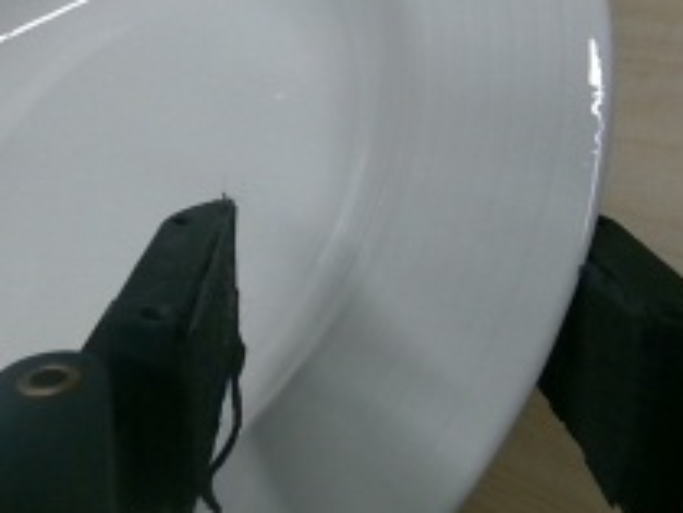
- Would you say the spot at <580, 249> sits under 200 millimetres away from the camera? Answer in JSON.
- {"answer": true}
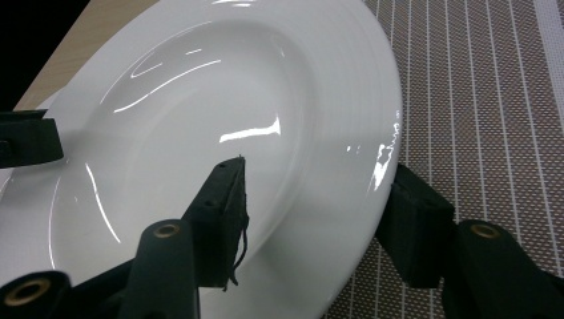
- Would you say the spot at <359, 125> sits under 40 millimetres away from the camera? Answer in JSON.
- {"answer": false}
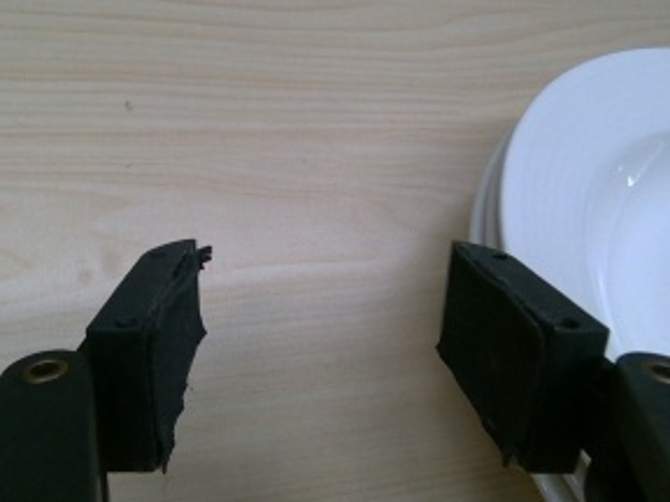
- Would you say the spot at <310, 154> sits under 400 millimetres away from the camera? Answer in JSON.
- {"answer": true}
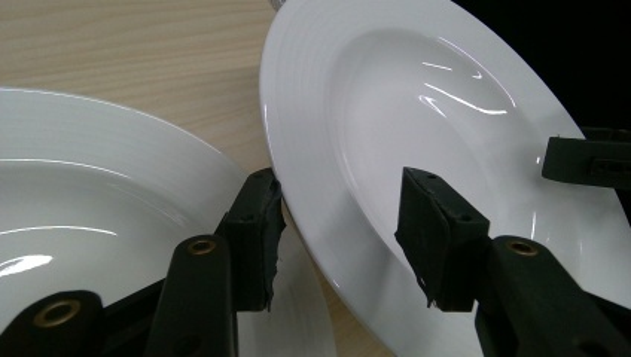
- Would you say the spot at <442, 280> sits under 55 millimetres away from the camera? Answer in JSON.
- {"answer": false}
